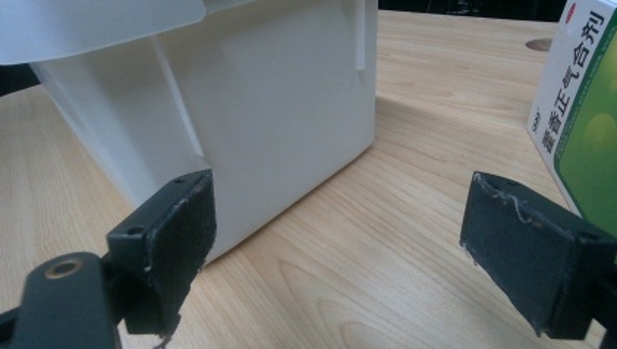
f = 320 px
Ranking the spot at pixel (x=166, y=160) and the spot at pixel (x=274, y=156) by distance from the camera, which comes out farther? the spot at pixel (x=274, y=156)
depth of the green-and-white carton at (x=584, y=109)
(Unit: centimeters) approx. 16.0 cm
I want the one farther from the camera, the spot at pixel (x=214, y=169) or the spot at pixel (x=567, y=110). the spot at pixel (x=567, y=110)
How far back from the lens is the spot at pixel (x=579, y=305)? (Unit: centimeters) approx. 6.4 cm
From the spot at pixel (x=579, y=305), how far is the green-and-white carton at (x=584, y=109)? (Unit: centimeters) approx. 14.1 cm
Please tell me the depth of the spot at pixel (x=82, y=257) as seen from the camera. (Unit: centimeters) approx. 6.2 cm
